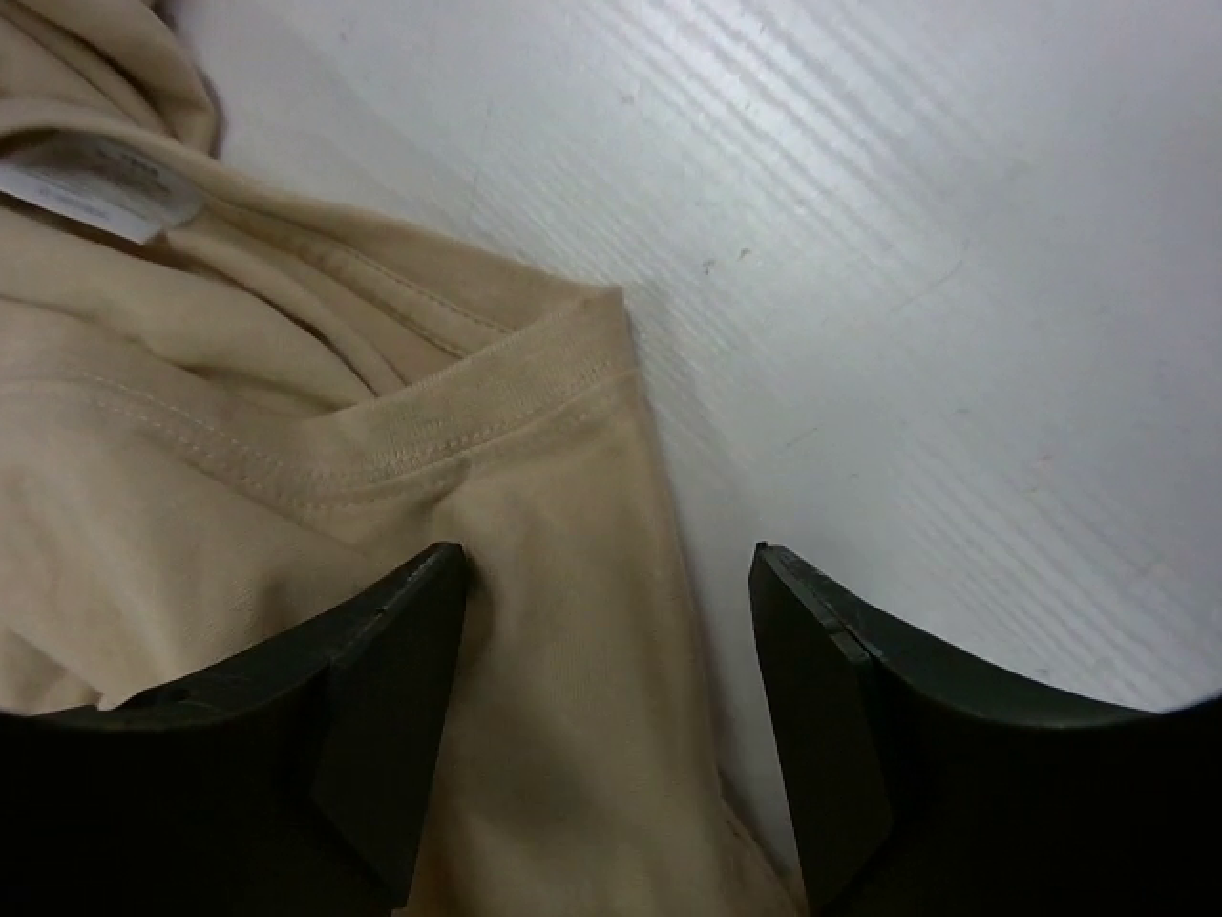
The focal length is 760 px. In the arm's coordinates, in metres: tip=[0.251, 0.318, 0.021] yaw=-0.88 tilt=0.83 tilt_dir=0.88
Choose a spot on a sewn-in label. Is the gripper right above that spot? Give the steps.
Sewn-in label: at (90, 180)
Going straight down, the gripper lands at: (604, 560)
Error right in the picture ~ -0.100 m
Error up in the picture ~ 0.076 m
Picture right, in the arm's axes = (cos(yaw), sin(yaw)) = (cos(-0.88), sin(-0.88)) = (0.637, -0.771)
Picture up, in the arm's axes = (-sin(yaw), cos(yaw)) = (0.771, 0.637)
Move = error right * picture right + error up * picture up = -0.100 * (0.637, -0.771) + 0.076 * (0.771, 0.637) = (-0.005, 0.126) m
Goal = tip + move = (0.251, 0.318) + (-0.005, 0.126) = (0.246, 0.444) m
Length of the move = sqrt((-0.005)**2 + 0.126**2) = 0.126 m
Lined up (within 0.02 m)? 0.126 >= 0.02, so no
